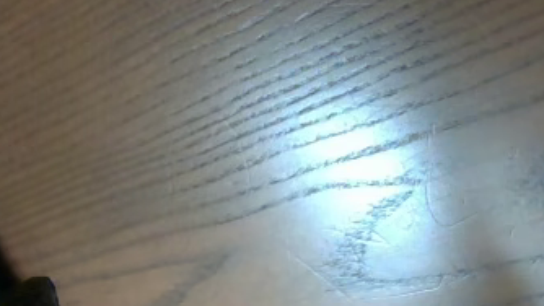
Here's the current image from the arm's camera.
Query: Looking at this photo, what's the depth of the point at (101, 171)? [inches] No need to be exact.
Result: The range from the camera to the point at (101, 171) is 9 in.
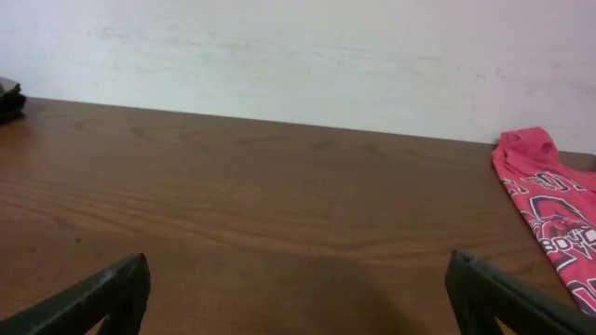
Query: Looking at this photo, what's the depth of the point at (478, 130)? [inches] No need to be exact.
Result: The range from the camera to the point at (478, 130) is 23 in.
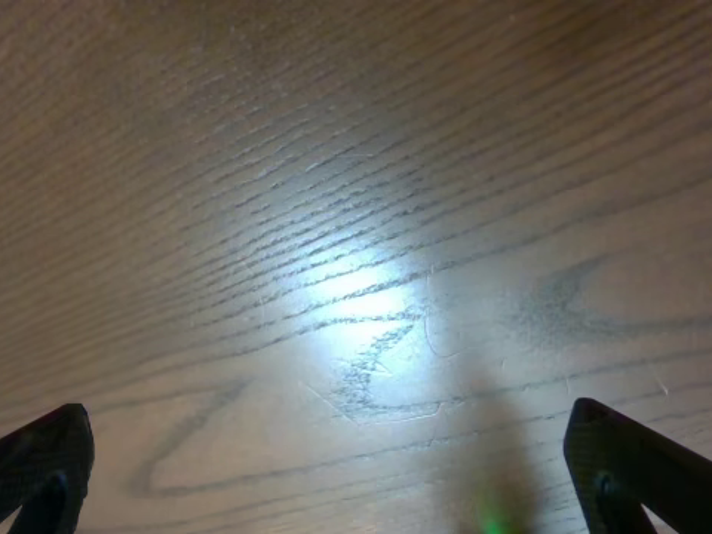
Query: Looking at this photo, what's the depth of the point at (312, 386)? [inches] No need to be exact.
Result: The range from the camera to the point at (312, 386) is 9 in.
